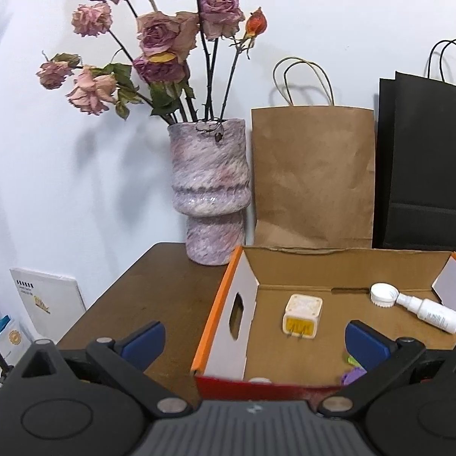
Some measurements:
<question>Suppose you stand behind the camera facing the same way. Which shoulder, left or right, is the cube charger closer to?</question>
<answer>right</answer>
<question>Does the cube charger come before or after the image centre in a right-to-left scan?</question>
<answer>before</answer>
